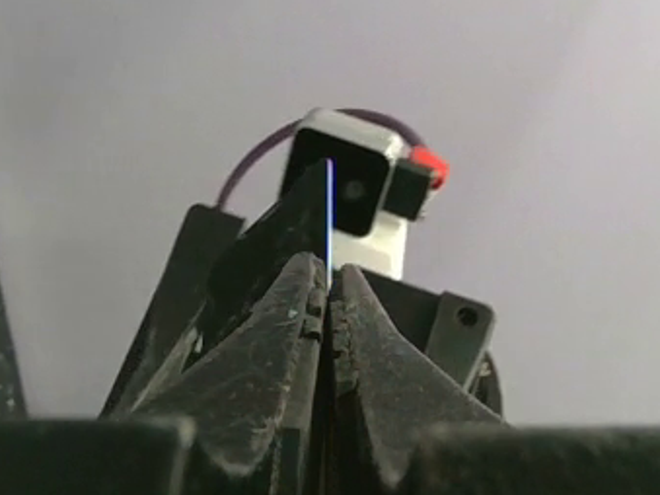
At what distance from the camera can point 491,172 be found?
0.778 meters

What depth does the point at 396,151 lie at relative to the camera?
0.334m

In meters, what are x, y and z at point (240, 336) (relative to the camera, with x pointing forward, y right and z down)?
(0.107, -0.011, 0.011)

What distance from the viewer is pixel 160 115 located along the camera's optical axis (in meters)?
0.801

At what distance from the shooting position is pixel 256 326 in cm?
11.0

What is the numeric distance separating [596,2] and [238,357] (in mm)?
746

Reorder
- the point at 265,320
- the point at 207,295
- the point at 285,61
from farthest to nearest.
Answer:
the point at 285,61
the point at 207,295
the point at 265,320

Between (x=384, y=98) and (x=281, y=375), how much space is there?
709 mm

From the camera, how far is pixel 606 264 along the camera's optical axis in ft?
2.545

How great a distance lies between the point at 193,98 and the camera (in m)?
0.798

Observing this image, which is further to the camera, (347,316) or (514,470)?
(347,316)

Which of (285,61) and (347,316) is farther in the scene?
(285,61)

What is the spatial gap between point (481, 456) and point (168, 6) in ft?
2.674

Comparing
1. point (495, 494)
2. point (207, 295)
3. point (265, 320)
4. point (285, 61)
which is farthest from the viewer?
point (285, 61)

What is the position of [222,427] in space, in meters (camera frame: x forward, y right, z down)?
(0.079, -0.010, 0.016)

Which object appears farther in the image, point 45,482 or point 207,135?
point 207,135

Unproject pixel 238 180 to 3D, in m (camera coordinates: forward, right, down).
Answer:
(0.789, -0.085, -0.064)

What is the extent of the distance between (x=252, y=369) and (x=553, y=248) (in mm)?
717

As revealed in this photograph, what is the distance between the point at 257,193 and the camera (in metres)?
0.796

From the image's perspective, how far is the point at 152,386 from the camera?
250mm

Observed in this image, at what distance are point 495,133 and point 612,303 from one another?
0.622 ft

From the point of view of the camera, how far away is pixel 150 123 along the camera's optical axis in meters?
0.802

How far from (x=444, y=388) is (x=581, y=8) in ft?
2.436
